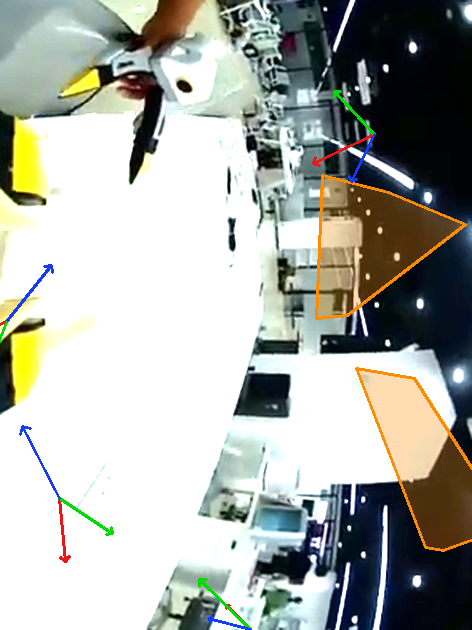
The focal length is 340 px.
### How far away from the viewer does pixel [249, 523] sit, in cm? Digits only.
214

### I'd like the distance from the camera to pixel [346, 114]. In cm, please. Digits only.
550

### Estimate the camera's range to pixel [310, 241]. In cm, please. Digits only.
589

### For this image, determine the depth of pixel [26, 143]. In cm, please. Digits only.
7

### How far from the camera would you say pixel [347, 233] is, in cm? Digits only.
570

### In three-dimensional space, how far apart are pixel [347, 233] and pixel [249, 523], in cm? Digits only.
498

